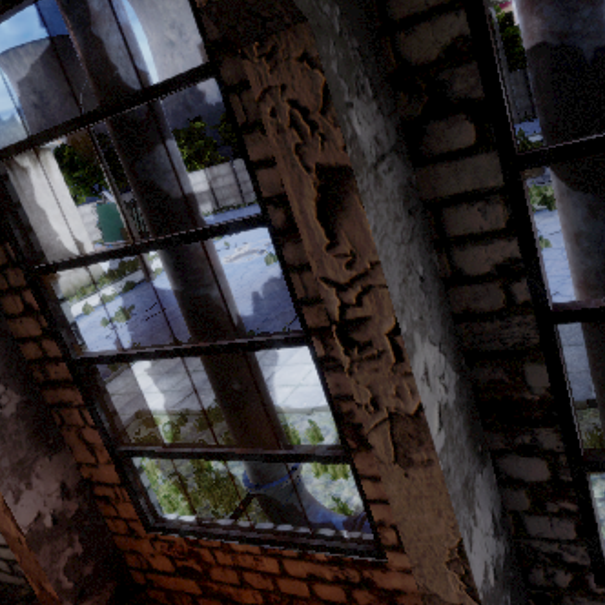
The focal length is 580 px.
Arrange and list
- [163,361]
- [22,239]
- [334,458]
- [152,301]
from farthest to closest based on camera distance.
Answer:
[152,301]
[163,361]
[22,239]
[334,458]

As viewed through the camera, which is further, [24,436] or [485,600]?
[24,436]

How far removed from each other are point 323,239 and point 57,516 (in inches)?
197

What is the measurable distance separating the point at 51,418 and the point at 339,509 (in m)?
4.04

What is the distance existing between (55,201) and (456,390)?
32.7m

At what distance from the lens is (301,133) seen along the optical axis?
280 cm

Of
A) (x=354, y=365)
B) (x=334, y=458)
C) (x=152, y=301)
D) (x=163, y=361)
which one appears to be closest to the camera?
(x=354, y=365)

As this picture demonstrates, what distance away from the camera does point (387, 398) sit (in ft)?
10.6

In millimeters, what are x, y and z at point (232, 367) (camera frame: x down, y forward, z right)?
(680, 6403, -744)

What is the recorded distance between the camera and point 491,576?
148 inches

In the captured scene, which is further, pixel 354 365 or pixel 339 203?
pixel 354 365

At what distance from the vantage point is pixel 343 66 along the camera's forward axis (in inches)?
110

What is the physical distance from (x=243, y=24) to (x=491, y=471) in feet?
10.6

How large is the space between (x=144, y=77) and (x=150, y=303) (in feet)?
66.9

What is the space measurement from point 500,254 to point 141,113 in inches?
151

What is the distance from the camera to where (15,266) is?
5.65 metres

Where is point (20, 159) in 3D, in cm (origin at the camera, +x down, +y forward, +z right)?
(-758, 3085, -1464)

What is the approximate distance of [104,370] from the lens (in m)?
18.5

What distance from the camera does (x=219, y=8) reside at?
254 centimetres

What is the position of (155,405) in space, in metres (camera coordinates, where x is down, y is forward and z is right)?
(2.43, 14.39, -3.50)

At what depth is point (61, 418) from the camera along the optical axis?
6379mm

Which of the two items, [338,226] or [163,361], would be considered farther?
[163,361]

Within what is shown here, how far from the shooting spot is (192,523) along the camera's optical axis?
6278mm
